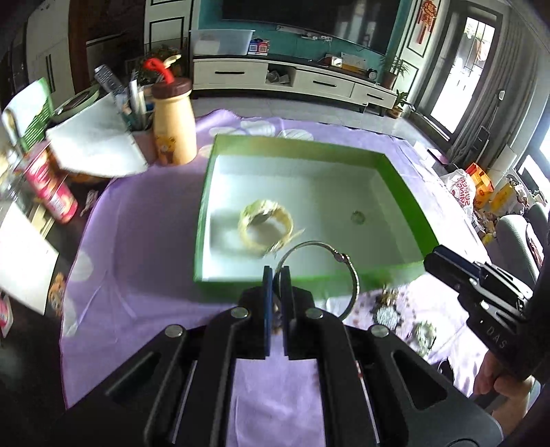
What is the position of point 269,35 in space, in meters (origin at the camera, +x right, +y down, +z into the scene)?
(-0.049, -1.630, 1.370)

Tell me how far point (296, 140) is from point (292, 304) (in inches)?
9.78

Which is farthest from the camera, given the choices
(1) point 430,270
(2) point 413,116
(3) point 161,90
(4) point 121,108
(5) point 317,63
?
(2) point 413,116

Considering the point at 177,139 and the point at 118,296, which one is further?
the point at 177,139

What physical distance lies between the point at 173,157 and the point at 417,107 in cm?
309.4

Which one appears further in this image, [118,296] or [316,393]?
[118,296]

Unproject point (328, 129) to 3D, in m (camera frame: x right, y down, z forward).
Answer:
(0.133, -0.223, 0.489)

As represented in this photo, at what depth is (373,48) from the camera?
4.875 feet

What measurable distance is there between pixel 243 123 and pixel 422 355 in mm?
535

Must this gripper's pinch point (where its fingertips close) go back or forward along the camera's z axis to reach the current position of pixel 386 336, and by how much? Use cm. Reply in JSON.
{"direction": "back", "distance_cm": 7.4}

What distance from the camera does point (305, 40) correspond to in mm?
1436

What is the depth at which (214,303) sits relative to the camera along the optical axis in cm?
19.7

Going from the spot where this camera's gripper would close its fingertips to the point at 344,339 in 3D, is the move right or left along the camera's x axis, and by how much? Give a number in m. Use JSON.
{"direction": "right", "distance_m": 0.022}

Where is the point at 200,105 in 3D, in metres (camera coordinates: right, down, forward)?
(-0.590, -0.898, 1.437)

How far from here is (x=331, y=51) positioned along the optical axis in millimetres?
1541

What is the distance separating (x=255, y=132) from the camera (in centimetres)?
41.7

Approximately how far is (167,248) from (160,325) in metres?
0.092

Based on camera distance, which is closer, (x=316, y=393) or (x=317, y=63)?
(x=316, y=393)

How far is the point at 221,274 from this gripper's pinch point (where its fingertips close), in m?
0.110

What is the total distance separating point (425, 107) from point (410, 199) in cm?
305.6

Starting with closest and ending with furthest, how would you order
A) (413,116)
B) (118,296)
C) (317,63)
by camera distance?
(118,296)
(317,63)
(413,116)

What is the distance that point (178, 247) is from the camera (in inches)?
9.08

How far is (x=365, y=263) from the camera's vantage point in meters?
0.256

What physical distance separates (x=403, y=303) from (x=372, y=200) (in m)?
0.181

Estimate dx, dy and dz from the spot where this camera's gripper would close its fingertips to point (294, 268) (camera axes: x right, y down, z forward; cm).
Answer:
(2.2, 2.3, 10.8)

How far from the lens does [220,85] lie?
143.4 cm

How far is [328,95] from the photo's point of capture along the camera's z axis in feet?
5.508
